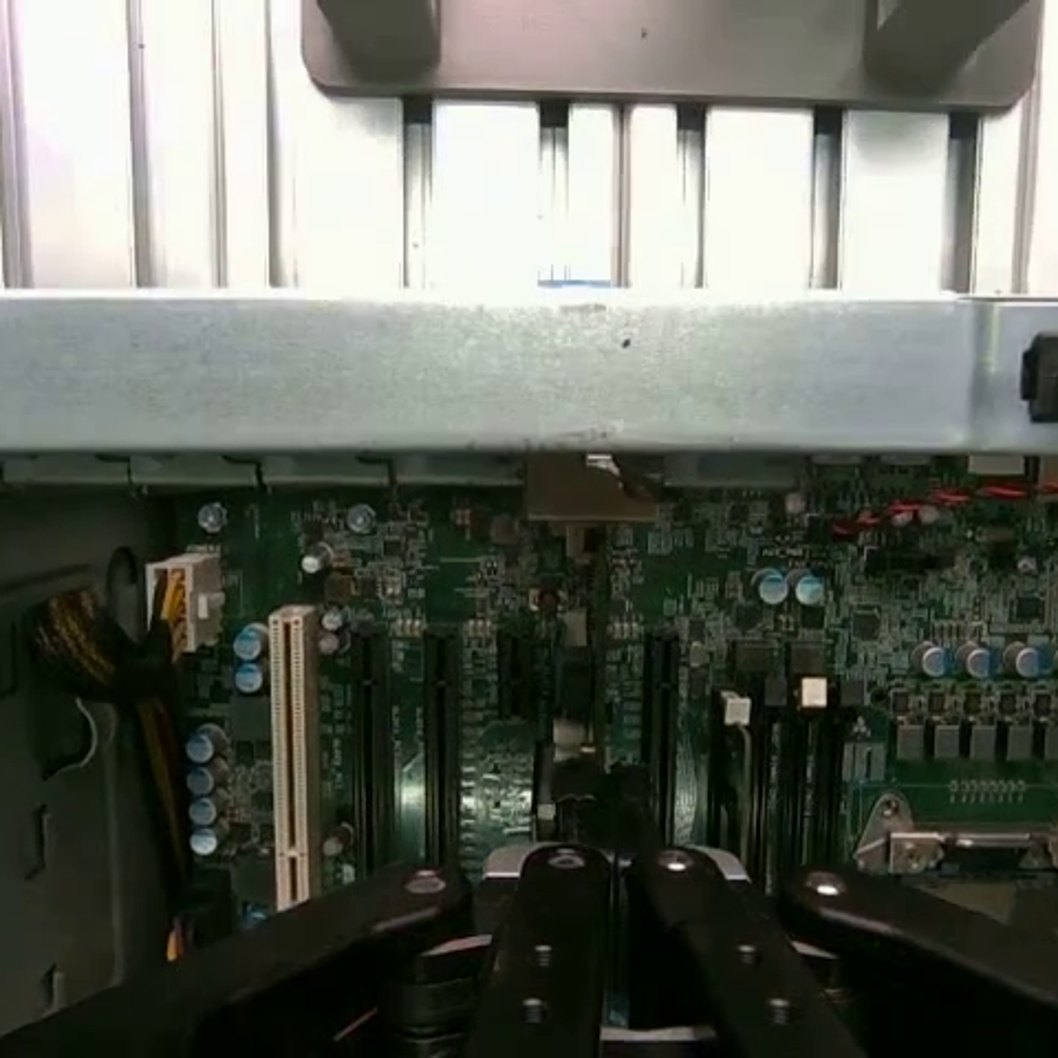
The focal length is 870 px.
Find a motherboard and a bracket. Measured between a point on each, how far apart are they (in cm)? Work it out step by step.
Motherboard: at (893, 666), depth: about 24.4 cm
Bracket: at (840, 54), depth: about 24.3 cm
Difference across the image: about 17.4 cm
Depth difference = 24.4 - 24.3 = 0.1 cm
Straight-line distance = sqrt(difference across the image^2 + depth difference^2) = sqrt(17.4^2 + 0.1^2) = 17.4 cm
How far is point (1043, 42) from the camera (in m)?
0.248
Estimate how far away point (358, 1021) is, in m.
0.093
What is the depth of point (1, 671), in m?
0.176
